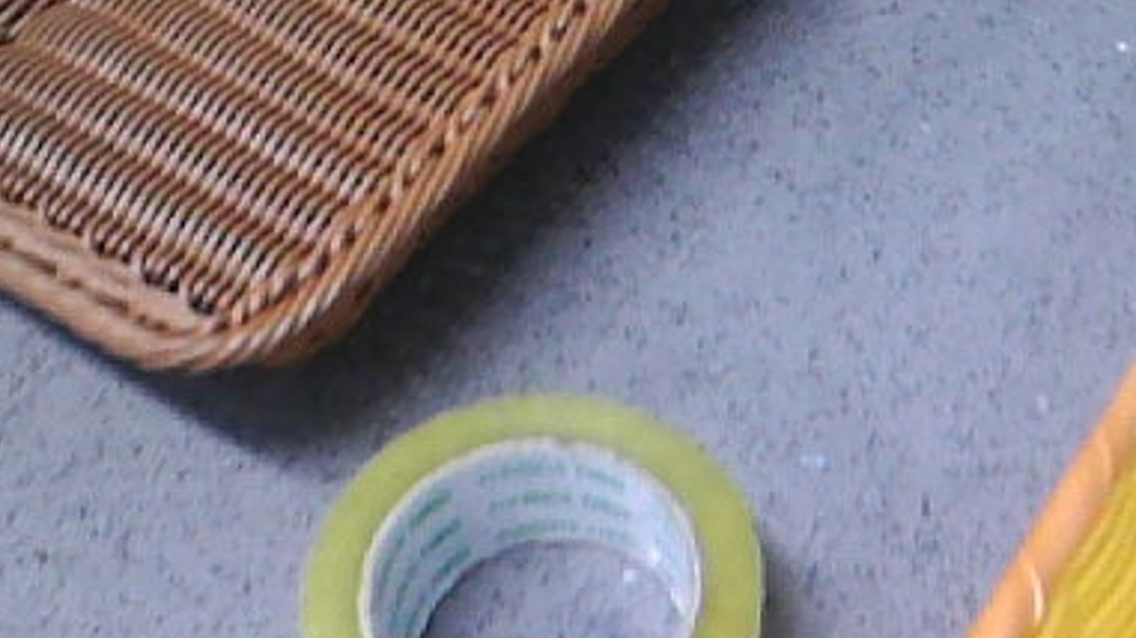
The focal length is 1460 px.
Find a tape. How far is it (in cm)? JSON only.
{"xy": [493, 475], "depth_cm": 37.4}
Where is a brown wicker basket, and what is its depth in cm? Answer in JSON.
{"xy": [177, 87], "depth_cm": 48.7}
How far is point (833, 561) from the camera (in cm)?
39.8
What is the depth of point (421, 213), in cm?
38.7
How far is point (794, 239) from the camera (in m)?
0.454
